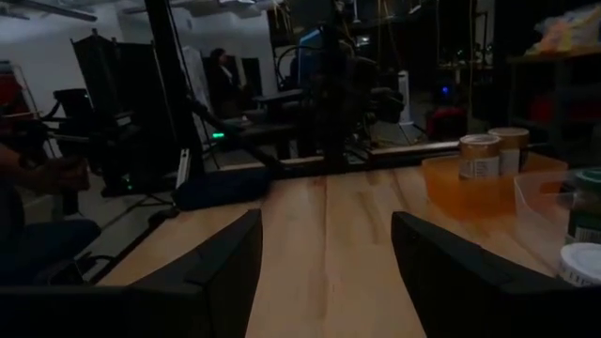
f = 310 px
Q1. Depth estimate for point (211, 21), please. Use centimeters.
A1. Approximately 439.1 centimeters.

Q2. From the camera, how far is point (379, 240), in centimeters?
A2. About 45.5 centimeters from the camera.

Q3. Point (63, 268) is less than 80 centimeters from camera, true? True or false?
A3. True.

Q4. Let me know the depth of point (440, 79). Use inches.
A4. Close to 175.0 inches.

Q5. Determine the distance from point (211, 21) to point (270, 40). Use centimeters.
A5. 88.2 centimeters

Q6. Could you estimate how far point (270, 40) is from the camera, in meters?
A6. 4.542 meters.

